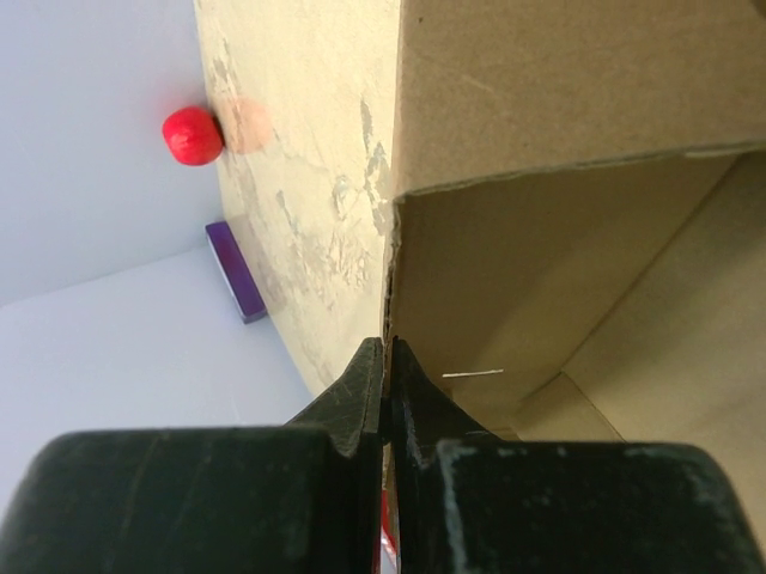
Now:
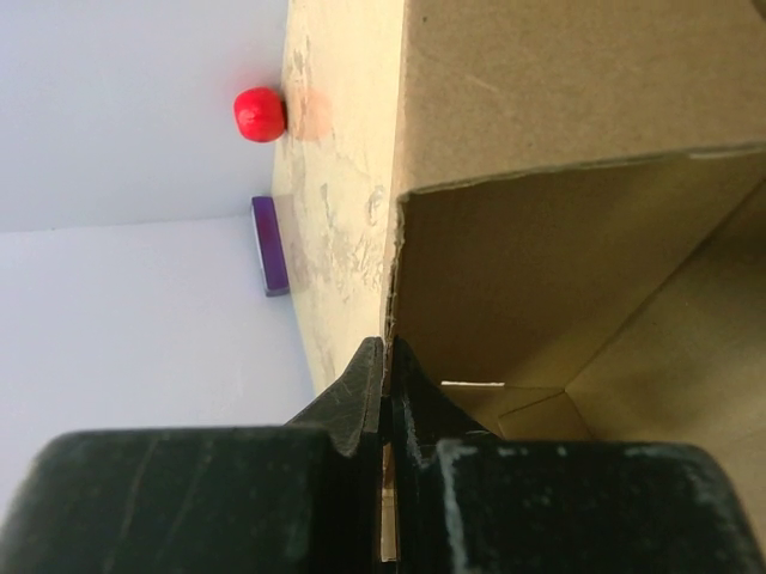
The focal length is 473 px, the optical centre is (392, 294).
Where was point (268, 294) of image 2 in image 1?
[246, 321]
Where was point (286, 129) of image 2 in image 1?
[224, 146]
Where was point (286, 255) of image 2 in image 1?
[255, 276]
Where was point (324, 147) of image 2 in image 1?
[270, 152]
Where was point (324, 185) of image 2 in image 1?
[280, 193]
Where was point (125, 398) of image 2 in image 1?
hidden
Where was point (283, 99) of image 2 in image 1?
[213, 115]
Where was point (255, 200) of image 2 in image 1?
[209, 228]
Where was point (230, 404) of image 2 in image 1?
hidden
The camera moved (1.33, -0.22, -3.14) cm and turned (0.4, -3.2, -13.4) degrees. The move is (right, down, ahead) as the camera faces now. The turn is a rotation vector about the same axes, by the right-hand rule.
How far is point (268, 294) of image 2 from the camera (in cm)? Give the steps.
Match in image 1: (246, 321)
Lens distortion: small
With the camera's turn undone = (246, 321) rotated by (-0.4, 3.2, 13.4) degrees = (272, 293)
Disparity in x = 272 - 268 = 4 px, too small to triangulate
Depth ~ 89.3 cm
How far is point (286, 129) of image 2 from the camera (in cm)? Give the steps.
Match in image 1: (224, 146)
Lens distortion: small
With the camera's turn undone = (224, 146) rotated by (-0.4, 3.2, 13.4) degrees = (291, 121)
Disparity in y = 121 - 129 = -8 px, too small to triangulate
Depth ~ 70.1 cm
